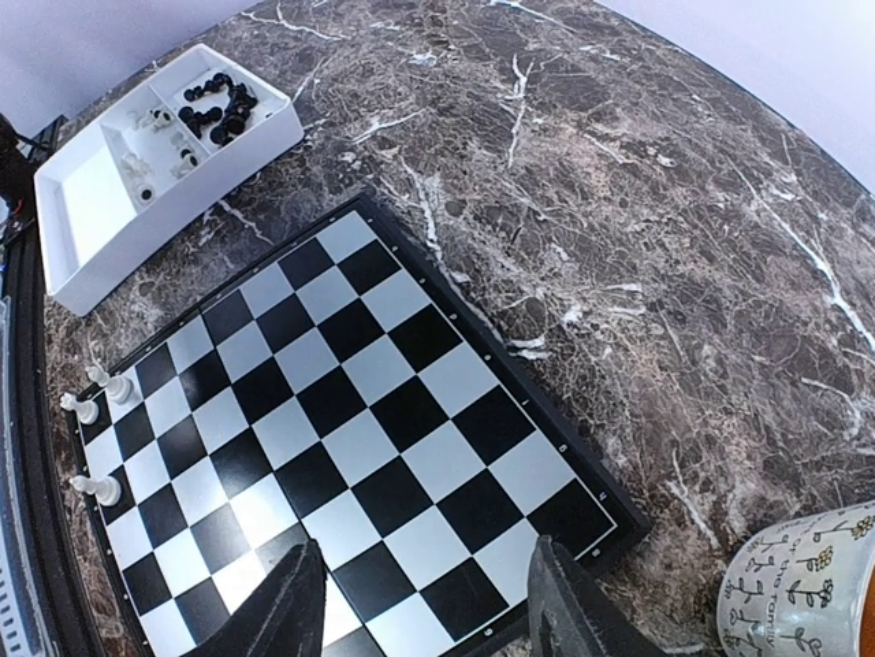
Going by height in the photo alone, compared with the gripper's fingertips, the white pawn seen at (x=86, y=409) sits higher.
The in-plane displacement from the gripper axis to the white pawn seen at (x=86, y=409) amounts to 23.8 cm left and 7.8 cm down.
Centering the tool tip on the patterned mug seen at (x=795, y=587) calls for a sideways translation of 14.1 cm right.
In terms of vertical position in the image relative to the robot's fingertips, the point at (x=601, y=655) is further down.
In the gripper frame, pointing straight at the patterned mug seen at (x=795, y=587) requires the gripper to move down.
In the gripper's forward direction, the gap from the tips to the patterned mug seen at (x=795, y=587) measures 0.5 cm.
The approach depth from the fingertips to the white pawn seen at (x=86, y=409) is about 15.3 cm.
